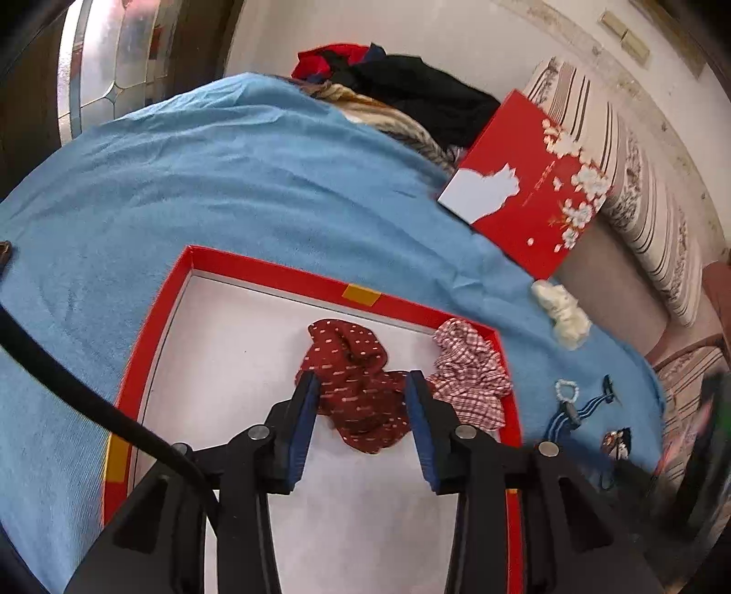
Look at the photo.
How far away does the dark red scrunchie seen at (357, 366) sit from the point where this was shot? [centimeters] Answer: Depth: 15.8 cm.
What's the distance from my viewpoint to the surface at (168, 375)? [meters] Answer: 0.134 m or so.
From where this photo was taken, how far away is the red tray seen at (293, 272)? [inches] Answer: The red tray seen at (293, 272) sits about 7.3 in away.
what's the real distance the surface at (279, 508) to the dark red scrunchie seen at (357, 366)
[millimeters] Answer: Roughly 95 mm in a straight line.
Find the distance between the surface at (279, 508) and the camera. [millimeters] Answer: I'd estimate 118 mm.
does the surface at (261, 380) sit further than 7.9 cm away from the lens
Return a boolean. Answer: true
